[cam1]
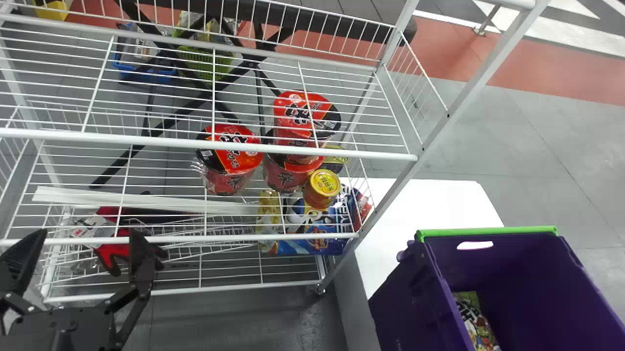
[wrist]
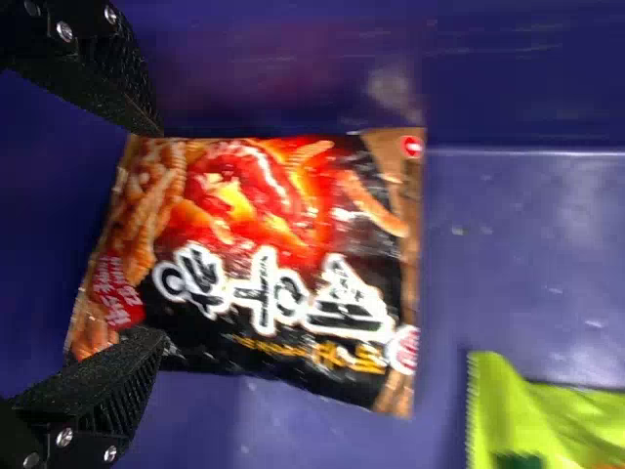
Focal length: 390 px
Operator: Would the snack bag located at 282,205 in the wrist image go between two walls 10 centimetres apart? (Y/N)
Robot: N.
